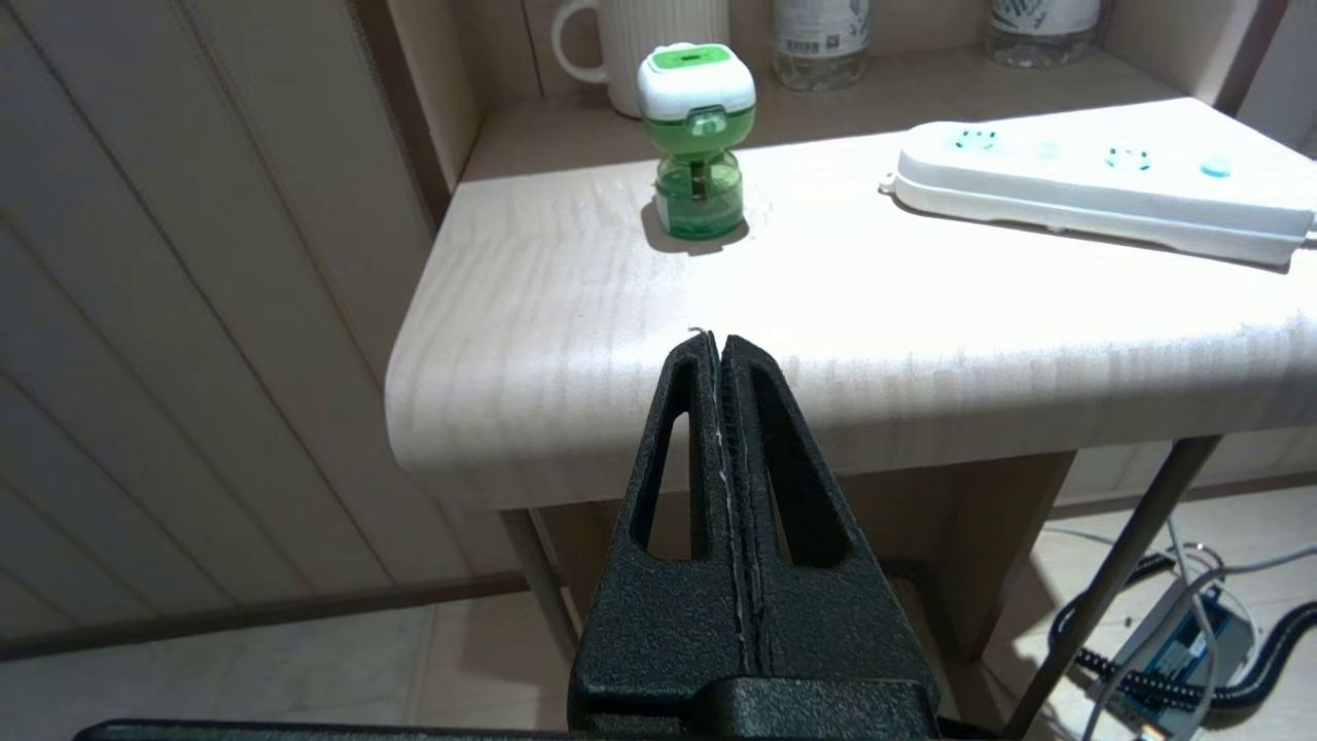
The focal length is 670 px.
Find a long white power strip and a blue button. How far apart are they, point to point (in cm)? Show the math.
Long white power strip: pixel (1168, 193), depth: about 30.0 cm
Blue button: pixel (1214, 168), depth: about 30.2 cm
Offset across the image: about 2.6 cm
Depth offset = 30.2 - 30.0 = 0.2 cm
Straight-line distance = sqrt(offset across the image^2 + depth offset^2) = sqrt(2.6^2 + 0.2^2) = 2.6 cm
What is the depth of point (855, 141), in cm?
41.1
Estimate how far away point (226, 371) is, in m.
0.75
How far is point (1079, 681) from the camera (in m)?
0.90
